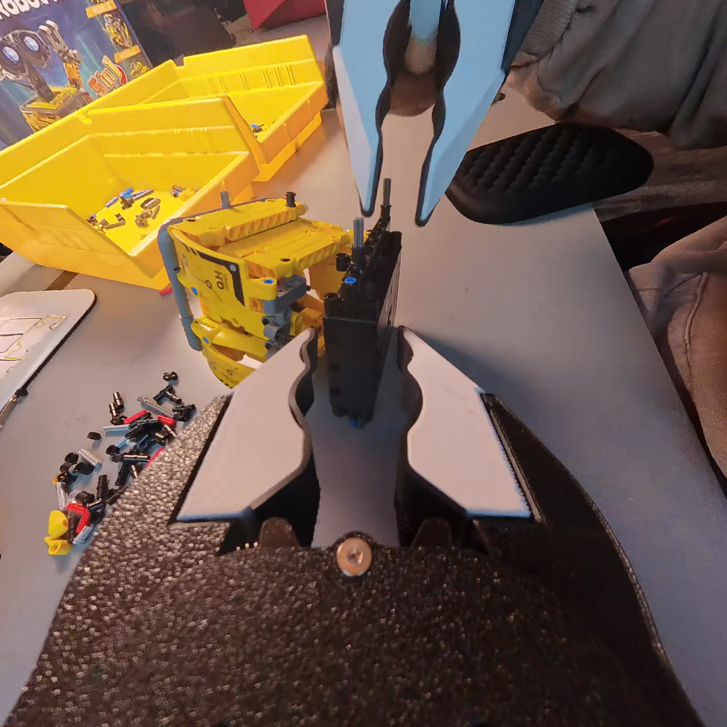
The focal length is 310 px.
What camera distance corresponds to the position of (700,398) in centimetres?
16.6

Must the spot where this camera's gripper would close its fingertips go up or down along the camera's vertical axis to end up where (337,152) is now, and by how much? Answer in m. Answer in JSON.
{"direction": "up", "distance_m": 0.295}

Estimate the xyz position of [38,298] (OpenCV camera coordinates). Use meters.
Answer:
(-0.387, -0.077, 0.363)

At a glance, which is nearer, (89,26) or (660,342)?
(660,342)

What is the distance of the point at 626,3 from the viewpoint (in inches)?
8.20

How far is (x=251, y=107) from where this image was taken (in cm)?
53.6

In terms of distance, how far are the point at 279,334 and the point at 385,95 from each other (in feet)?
0.377

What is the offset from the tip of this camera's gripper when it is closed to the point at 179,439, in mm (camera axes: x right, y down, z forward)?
(-47, 34, -74)

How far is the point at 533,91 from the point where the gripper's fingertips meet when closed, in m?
0.274

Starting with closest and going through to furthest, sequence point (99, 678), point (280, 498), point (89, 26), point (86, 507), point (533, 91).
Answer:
1. point (99, 678)
2. point (280, 498)
3. point (86, 507)
4. point (533, 91)
5. point (89, 26)

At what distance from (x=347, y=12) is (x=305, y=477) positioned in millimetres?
177

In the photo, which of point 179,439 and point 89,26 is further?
point 89,26

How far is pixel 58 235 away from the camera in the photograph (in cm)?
29.6

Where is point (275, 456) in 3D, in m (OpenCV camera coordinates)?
(-0.022, 0.023, 0.075)

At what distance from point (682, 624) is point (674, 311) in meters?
0.186

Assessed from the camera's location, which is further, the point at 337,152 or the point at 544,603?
the point at 337,152

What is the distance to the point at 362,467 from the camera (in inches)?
7.42

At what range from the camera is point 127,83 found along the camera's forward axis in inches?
18.82

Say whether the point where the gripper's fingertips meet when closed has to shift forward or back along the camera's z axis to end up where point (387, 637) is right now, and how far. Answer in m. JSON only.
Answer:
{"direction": "back", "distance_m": 0.109}

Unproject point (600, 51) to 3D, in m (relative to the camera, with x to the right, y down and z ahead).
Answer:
(0.177, -0.233, 0.228)

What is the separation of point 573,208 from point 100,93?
686 mm

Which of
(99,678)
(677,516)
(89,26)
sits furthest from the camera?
(89,26)

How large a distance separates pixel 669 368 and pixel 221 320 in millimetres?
275

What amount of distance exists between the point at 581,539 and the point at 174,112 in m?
0.530

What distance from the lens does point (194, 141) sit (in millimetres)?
384

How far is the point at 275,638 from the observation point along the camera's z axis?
0.141 feet

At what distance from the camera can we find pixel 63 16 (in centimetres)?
41.6
